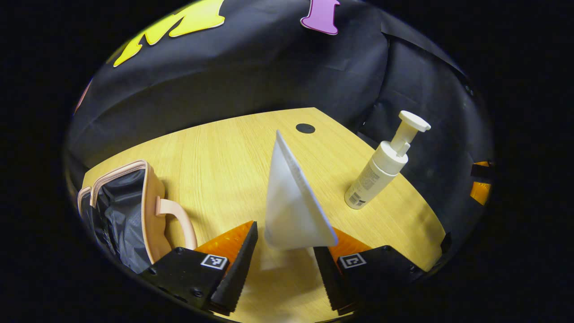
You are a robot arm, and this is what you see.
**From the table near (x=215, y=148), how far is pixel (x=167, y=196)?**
156mm.

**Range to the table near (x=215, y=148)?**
285mm.

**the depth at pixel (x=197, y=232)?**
152mm.

